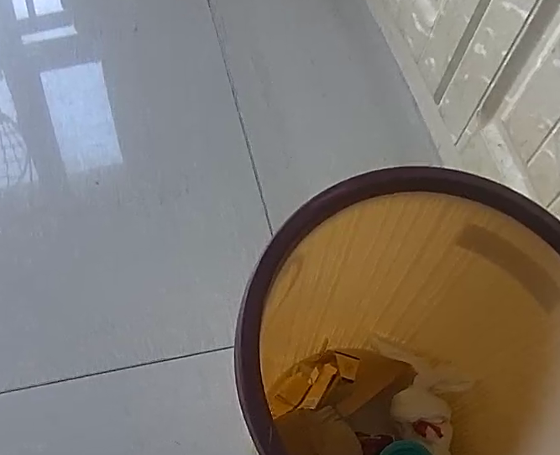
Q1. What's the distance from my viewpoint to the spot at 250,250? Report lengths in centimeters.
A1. 65.0

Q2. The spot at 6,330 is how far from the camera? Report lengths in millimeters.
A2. 576

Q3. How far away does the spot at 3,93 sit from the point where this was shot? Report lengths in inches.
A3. 28.7

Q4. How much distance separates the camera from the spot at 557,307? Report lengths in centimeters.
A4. 40.3

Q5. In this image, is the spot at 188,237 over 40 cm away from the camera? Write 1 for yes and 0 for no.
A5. 1

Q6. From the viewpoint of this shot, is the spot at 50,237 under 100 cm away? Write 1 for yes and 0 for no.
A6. 1

